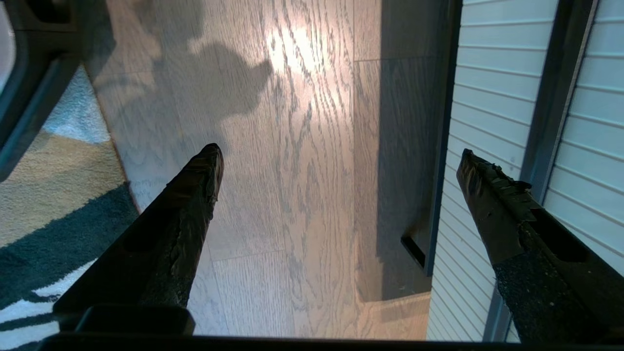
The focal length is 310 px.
From the camera's viewpoint, the closer of the spot at column 124, row 126 and the spot at column 294, row 222 is the spot at column 124, row 126.
From the camera's viewpoint, the closer of the spot at column 395, row 319 and the spot at column 389, row 74 is the spot at column 389, row 74.
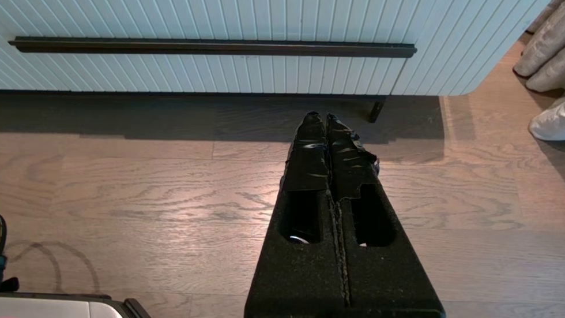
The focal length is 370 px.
From the camera's viewpoint, the closer of the spot at column 181, row 67 and the spot at column 175, row 18 is the spot at column 175, row 18.
From the camera's viewpoint, the closer of the spot at column 123, row 123 and the spot at column 80, row 54 is the spot at column 80, row 54.
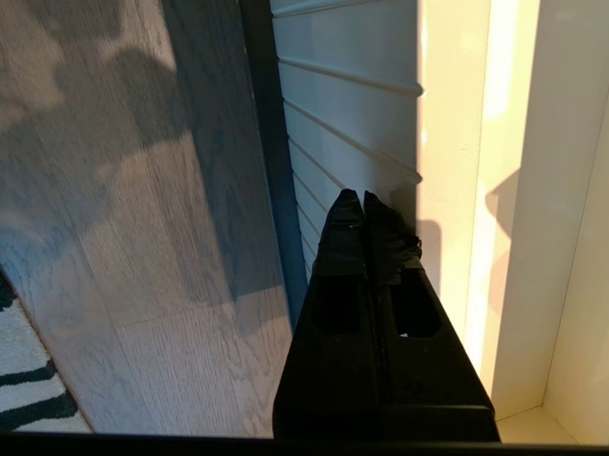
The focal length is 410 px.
From the camera's viewpoint, the closer of the spot at column 272, row 368 and the spot at column 148, row 236 is the spot at column 148, row 236.
